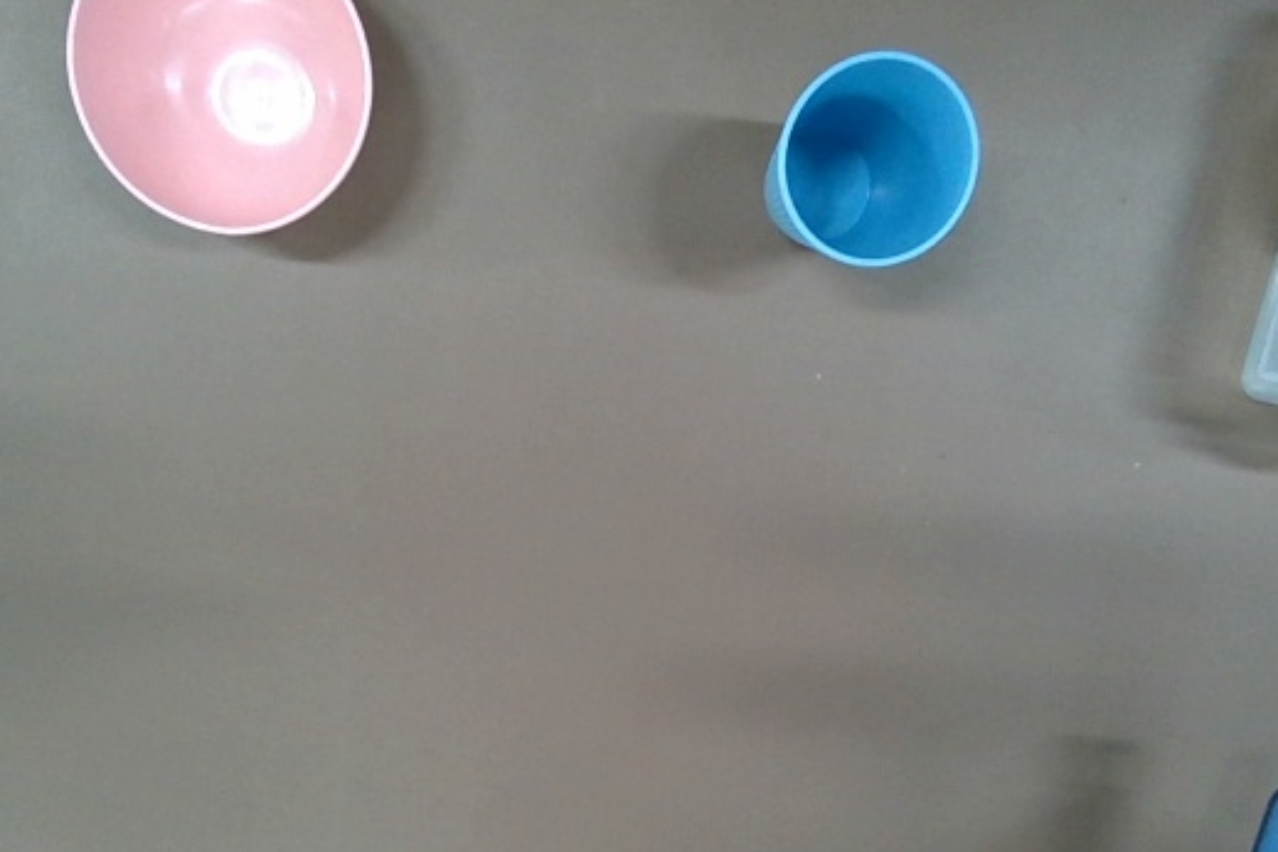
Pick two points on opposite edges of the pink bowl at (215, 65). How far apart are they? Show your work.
Actual size ≈ 13.5 cm
Edges: (72, 93), (370, 93)
Size in the image = 370 - 72 = 298 px
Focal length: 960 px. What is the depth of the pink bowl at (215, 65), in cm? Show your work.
Depth = focal length · actual size / size in the image = 960 · 13.5 / 298 = 43.5 cm
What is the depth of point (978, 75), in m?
0.49
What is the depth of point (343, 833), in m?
0.59
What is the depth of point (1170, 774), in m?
0.59
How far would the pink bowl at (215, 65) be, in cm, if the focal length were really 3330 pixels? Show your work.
Depth = focal length · actual size / size in the image = 3330 · 13.5 / 298 = 150.9 cm
